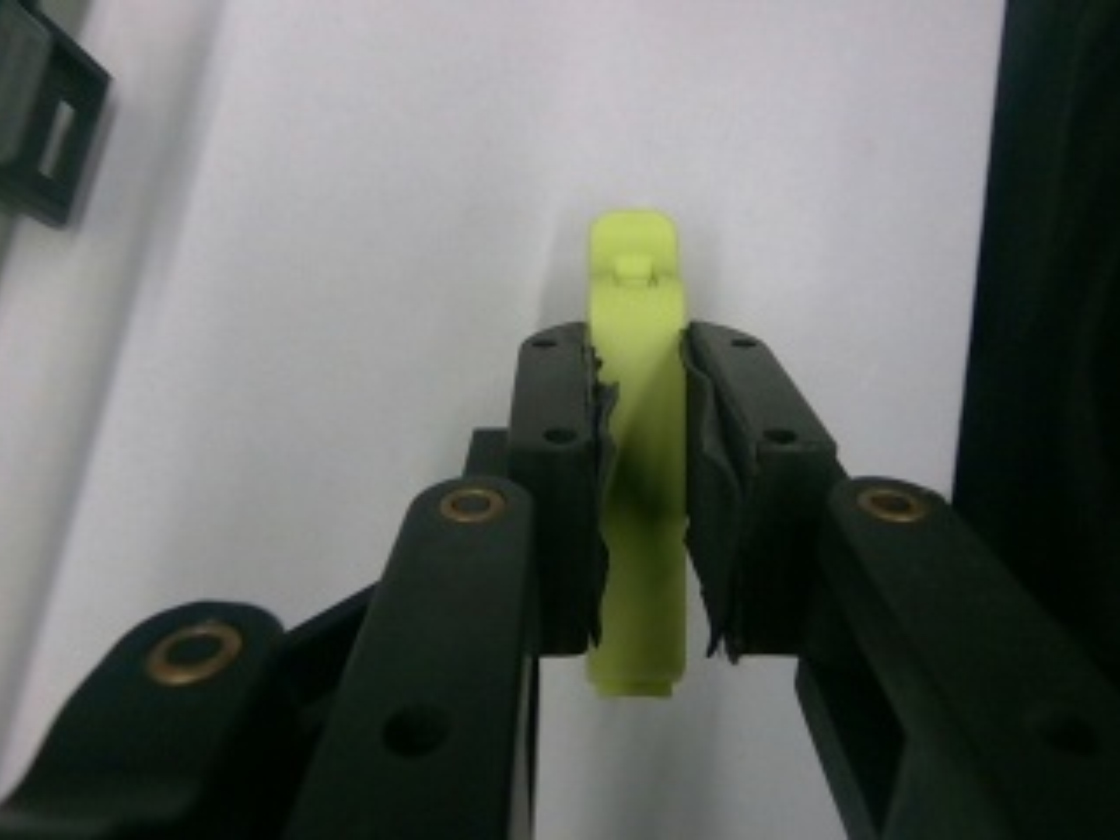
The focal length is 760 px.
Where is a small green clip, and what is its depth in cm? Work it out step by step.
Position in the image: (638, 442)
Edges: (637, 211), (637, 694)
Size in the image = 694 - 211 = 483 px
Real size ≈ 6.5 cm
Distance = focal length * real size / size in the image = 760 * 6.5 / 483 = 10.2 cm
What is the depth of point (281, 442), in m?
0.124
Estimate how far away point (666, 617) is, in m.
0.099
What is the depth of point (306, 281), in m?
0.128
